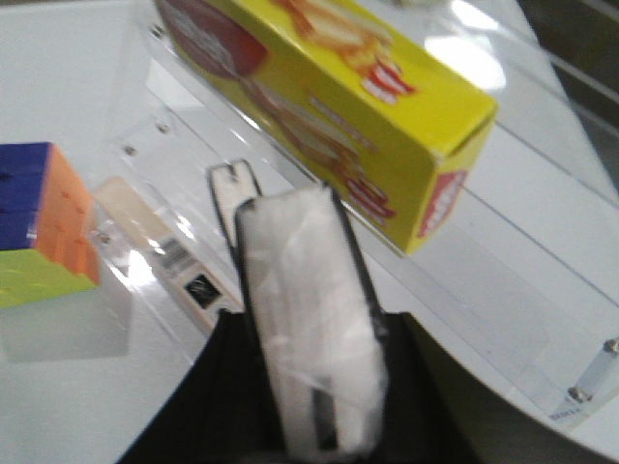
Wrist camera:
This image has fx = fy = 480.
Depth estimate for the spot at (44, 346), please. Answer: 37.8 centimeters
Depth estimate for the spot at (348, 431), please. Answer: 8.2 centimeters
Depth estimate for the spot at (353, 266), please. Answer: 9.7 centimeters
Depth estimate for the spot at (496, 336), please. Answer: 38.7 centimeters
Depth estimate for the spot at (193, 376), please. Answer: 9.2 centimeters
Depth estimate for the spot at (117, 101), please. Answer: 50.3 centimeters
